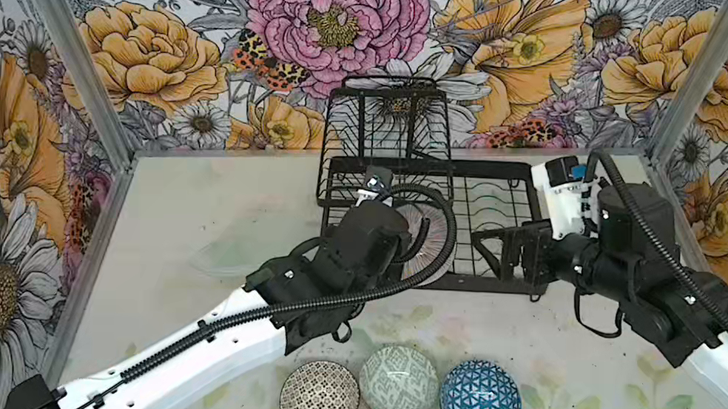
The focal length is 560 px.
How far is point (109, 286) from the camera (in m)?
1.030
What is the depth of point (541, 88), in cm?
115.2
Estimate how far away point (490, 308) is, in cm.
99.8
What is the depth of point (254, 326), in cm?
49.5
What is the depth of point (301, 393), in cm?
87.5
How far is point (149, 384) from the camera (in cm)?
44.9
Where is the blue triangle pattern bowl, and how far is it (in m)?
(480, 402), 0.856 m
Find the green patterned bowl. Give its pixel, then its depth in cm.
(399, 384), 88.0 cm
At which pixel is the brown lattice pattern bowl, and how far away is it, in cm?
(319, 399), 87.9 cm
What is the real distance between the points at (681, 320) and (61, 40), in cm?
106.0
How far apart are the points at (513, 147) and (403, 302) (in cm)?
50.5
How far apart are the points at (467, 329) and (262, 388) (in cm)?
35.8
